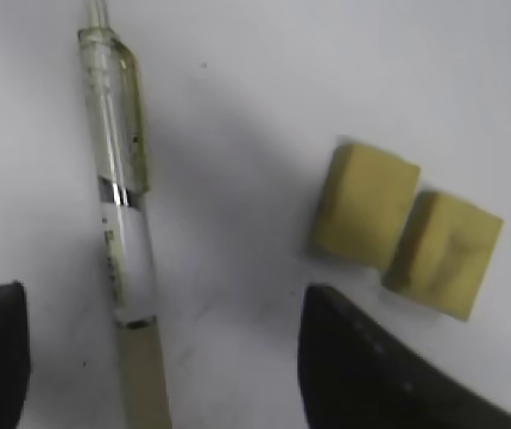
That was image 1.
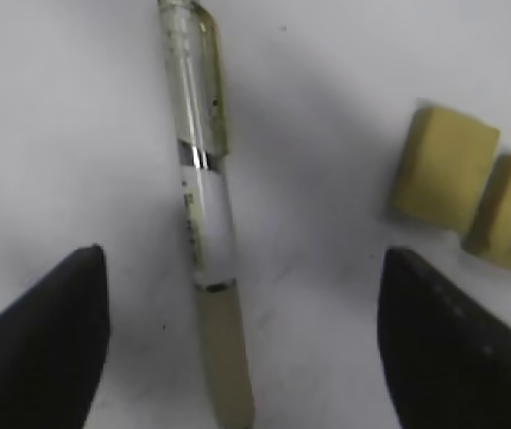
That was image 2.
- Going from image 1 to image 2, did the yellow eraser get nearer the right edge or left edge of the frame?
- Right edge.
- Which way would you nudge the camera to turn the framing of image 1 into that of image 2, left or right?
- Left.
